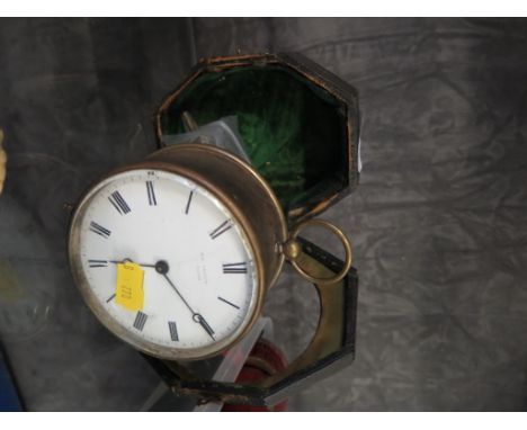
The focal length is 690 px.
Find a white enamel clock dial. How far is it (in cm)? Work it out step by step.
Pixel: (167, 257)
Edges: (92, 189), (239, 331)
Span in pixels = √((239 − 92)² + (331 − 189)²) = 204 px
Actual span ≈ 6.9 cm
Depth = focal length × actual span / span in pixels = 690 × 6.9 / 204 = 23.3 cm
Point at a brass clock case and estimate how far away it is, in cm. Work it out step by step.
Pixel: (244, 214)
Edges: (114, 333), (256, 173)
Span in pixels = √((256 − 114)² + (333 − 173)²) = 214 px
Actual span ≈ 7.4 cm
Depth = focal length × actual span / span in pixels = 690 × 7.4 / 214 = 23.9 cm
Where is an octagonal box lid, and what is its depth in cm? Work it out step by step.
Pixel: (277, 124)
Edges: (191, 72), (358, 173)
Span in pixels = √((358 − 191)² + (173 − 72)²) = 195 px
Actual span ≈ 8.6 cm
Depth = focal length × actual span / span in pixels = 690 × 8.6 / 195 = 30.4 cm
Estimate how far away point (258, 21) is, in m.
0.363
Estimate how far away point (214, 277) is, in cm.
23.3
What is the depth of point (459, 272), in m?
0.389
